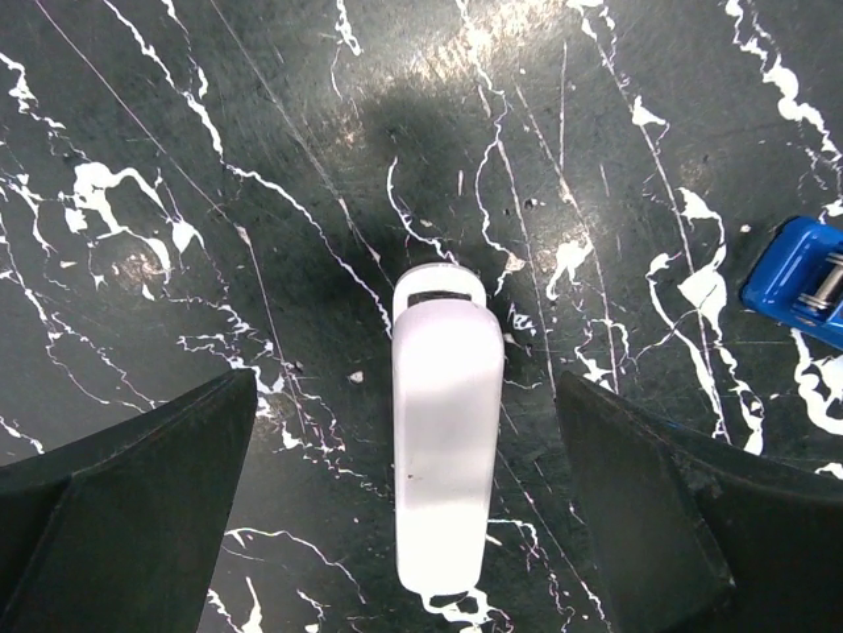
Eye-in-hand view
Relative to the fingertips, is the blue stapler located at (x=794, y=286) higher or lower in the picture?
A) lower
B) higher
B
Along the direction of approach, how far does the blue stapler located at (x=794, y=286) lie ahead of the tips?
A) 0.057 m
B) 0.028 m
B
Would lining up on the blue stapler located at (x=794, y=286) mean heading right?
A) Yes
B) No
A
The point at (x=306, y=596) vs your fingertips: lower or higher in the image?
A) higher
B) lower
B
